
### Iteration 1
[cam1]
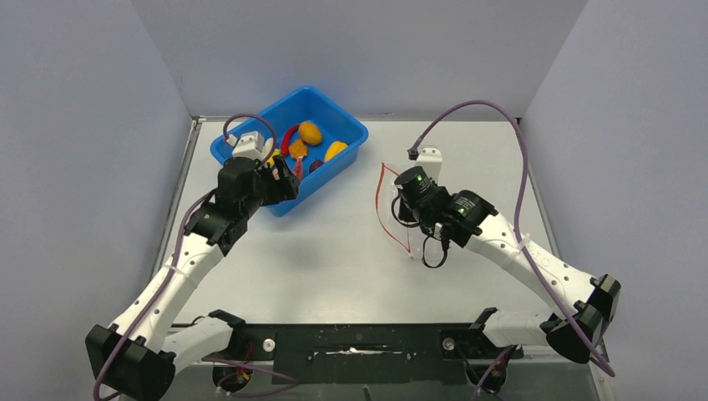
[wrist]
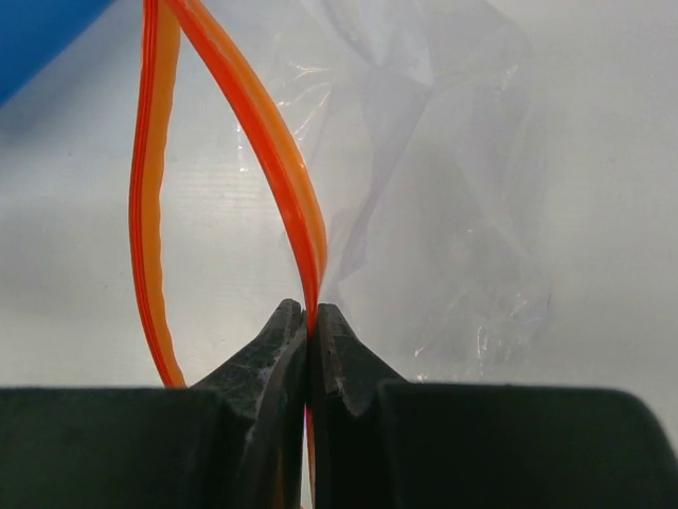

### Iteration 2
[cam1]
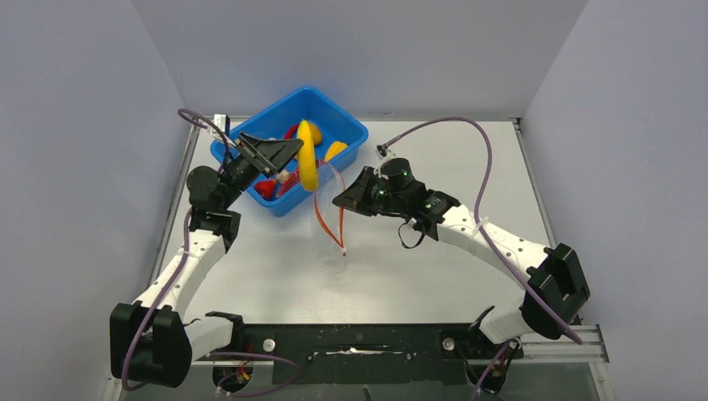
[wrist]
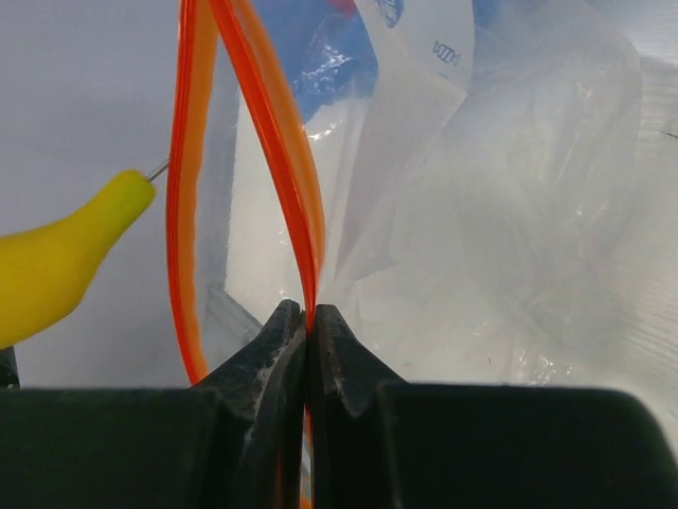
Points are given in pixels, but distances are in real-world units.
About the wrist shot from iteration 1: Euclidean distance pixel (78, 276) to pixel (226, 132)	171 mm
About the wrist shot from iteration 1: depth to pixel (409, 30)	345 mm
